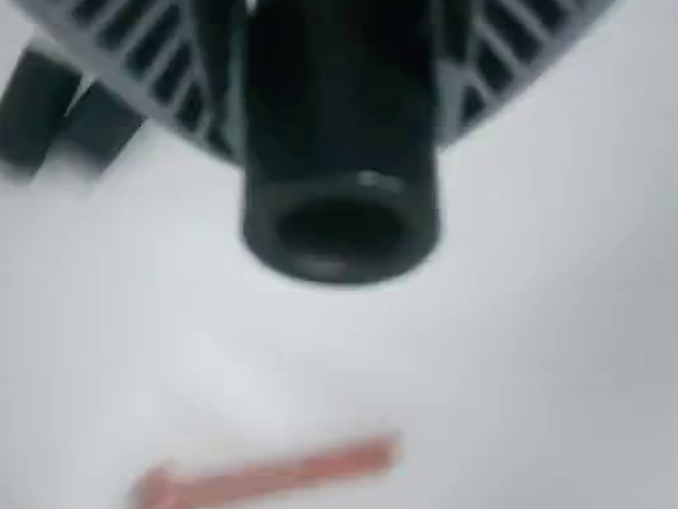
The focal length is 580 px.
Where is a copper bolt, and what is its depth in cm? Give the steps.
Position in the image: (172, 499)
Edges: (139, 503), (386, 469)
Apparent size = sqrt((386 - 139)^2 + (503 - 469)^2) = 249 px
True size ≈ 13.4 cm
Depth = focal length * true size / apparent size = 580 * 13.4 / 249 = 31.2 cm
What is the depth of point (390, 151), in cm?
7.3
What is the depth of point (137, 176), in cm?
34.3
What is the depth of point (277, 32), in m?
0.082
